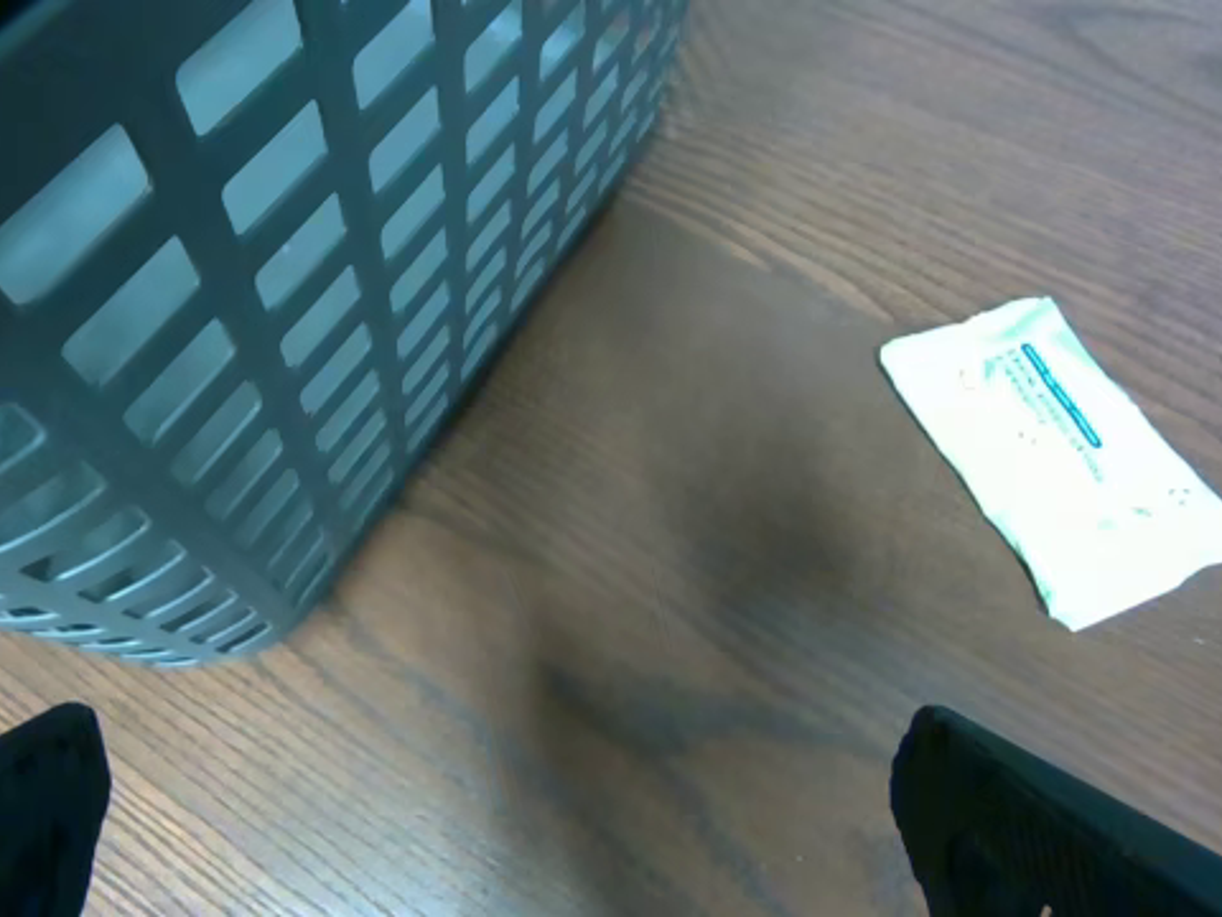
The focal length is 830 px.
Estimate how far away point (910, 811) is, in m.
0.091
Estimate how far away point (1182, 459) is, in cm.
33.6
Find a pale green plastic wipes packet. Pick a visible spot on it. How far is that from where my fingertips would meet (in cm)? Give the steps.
Where the fingertips would meet: at (485, 752), depth ≈ 9.5 cm
Pale green plastic wipes packet: at (1111, 520), depth ≈ 31.4 cm
Ahead = object depth − fingertip depth = 31.4 − 9.5 = 21.9 cm
Right of the fingertips ≈ 23.8 cm
Down from the fingertips ≈ -1.0 cm
Distance = √(ahead² + right² + down²) = √(21.9² + 23.8² + (-1.0)²) = 32.4 cm
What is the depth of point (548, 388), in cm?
36.5
